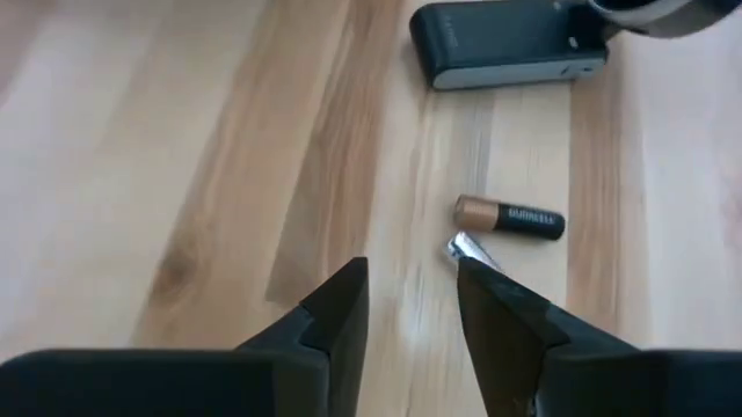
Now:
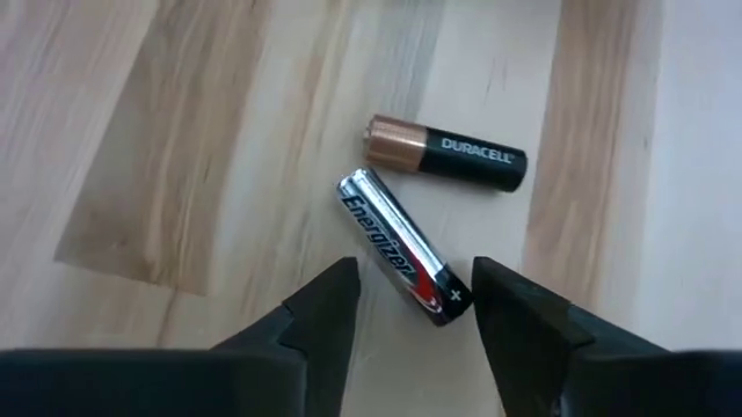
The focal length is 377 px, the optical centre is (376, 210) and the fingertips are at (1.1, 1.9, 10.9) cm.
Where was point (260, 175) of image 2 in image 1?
[388, 238]
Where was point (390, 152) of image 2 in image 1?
[476, 220]
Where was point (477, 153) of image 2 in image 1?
[532, 218]
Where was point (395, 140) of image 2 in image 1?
[478, 212]
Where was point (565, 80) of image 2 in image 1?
[579, 167]
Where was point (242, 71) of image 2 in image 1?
[369, 168]
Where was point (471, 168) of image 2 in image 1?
[528, 227]
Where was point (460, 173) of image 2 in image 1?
[521, 230]
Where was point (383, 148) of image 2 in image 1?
[470, 217]
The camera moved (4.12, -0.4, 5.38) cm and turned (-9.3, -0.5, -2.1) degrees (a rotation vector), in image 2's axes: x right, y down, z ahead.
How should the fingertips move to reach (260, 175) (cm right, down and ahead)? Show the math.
In image 1: (388, 238)
Lens distortion: small
Without the rotation = (388, 238) rotated by (9.3, 0.5, 2.1) degrees = (391, 177)
Shift in x = 391 - 260 = 131 px
Pixels from centre = 391 - 376 = 15 px
Depth = (focal length × move right - pixels from centre × move ahead) / shift = (377 × 4.12 - 15 × 5.38) / 131 = (1553.24 - 80.7) / 131 = 1472.54 / 131 = 11.2 cm
Right of the camera = (x - centre x) × depth / focal length = (260 - 376) × 11.2 / 377 = -3.4 cm
Down from the camera = (y - centre y) × depth / focal length = (175 - 210) × 11.2 / 377 = -1.0 cm
Offset = (right, down, depth) - fingertips = (-3.4, -1.0, 11.2) - (1.1, 1.9, 10.9) = (-4.5, -2.9, 0.3) cm
Between the fingers? no
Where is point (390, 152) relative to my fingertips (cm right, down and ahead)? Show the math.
In image 1: (476, 220)
Lens distortion: small
Without the rotation = (476, 220) rotated by (9.3, 0.5, 2.1) degrees = (481, 162)
Shift in x = 481 - 390 = 91 px
Pixels from centre = 481 - 376 = 105 px
Depth = (focal length × move right - pixels from centre × move ahead) / shift = (377 × 4.12 - 105 × 5.38) / 91 = (1553.24 - 564.9) / 91 = 988.34 / 91 = 10.9 cm
Right of the camera = (x - centre x) × depth / focal length = (390 - 376) × 10.9 / 377 = 0.4 cm
Down from the camera = (y - centre y) × depth / focal length = (152 - 210) × 10.9 / 377 = -1.7 cm
Offset = (right, down, depth) - fingertips = (0.4, -1.7, 10.9) - (1.1, 1.9, 10.9) = (-0.7, -3.6, 0.0) cm
Between the fingers? no
